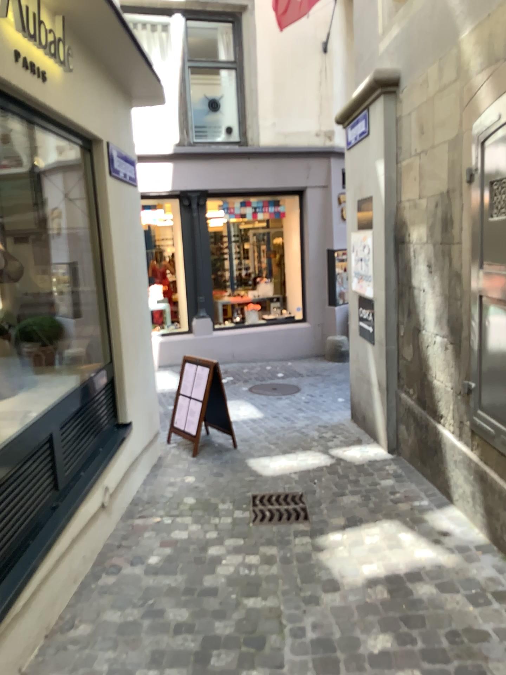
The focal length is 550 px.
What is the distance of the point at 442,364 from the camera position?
3512 millimetres

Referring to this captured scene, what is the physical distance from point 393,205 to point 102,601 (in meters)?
3.35

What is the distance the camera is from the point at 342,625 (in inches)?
93.3

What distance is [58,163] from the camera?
3.59m

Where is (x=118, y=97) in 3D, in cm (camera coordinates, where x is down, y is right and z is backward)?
(-164, -94, -383)

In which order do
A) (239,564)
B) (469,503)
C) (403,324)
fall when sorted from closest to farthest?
(239,564) → (469,503) → (403,324)

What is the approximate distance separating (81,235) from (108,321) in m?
0.59

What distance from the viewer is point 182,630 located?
2.37m

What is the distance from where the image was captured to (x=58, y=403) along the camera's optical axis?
8.91 ft

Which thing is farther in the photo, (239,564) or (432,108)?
(432,108)

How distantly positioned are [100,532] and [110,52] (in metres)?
2.84

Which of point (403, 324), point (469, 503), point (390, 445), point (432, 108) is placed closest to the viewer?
point (469, 503)

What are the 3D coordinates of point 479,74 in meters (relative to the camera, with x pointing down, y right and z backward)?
(-1.28, 1.11, -2.72)

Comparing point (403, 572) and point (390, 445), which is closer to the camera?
point (403, 572)

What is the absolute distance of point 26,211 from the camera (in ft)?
12.0

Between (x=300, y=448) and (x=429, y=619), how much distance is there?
267 cm

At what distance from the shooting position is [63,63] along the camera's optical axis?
2787 mm

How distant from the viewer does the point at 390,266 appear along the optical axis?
14.6 ft

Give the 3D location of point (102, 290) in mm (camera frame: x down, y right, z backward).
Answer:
(-300, -998, -3660)

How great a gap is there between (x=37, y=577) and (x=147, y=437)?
88.2 inches

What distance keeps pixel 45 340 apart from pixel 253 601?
7.11 feet

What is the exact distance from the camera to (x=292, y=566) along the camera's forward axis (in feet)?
9.52

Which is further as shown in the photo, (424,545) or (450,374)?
(450,374)
